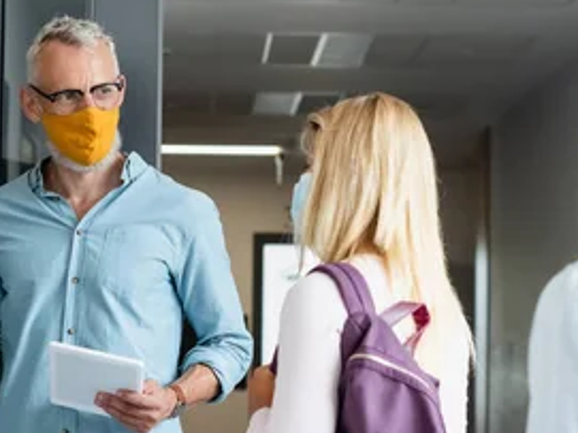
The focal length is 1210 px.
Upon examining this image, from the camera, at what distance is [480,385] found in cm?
942

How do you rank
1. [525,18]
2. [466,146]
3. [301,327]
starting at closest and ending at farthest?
[301,327], [525,18], [466,146]

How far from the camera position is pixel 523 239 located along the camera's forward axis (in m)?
8.06

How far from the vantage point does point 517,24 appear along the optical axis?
617 cm

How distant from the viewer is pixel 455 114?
8.70 m

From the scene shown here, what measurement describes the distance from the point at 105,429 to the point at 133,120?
749mm

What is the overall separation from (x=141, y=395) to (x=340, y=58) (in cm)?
509

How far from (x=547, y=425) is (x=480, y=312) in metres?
8.65

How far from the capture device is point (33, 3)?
9.12 ft

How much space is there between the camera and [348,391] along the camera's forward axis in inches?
66.2

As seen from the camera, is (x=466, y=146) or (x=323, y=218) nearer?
(x=323, y=218)

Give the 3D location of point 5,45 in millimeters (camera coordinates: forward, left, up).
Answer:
(2754, 650, 391)

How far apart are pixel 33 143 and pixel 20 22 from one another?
28 centimetres

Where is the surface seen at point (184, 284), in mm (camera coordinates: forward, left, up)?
(2393, 208, -136)

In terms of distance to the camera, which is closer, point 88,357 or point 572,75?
point 88,357

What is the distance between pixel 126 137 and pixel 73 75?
1.06 ft

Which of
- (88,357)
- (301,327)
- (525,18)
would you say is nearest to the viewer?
(301,327)

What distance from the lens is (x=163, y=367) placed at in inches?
91.8

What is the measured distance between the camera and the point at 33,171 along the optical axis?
2.44 metres

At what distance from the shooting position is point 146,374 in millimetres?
2288

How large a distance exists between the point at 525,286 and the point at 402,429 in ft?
20.8

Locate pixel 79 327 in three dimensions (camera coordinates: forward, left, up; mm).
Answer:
(2294, 400, -212)

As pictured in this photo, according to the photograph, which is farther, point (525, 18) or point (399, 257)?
point (525, 18)
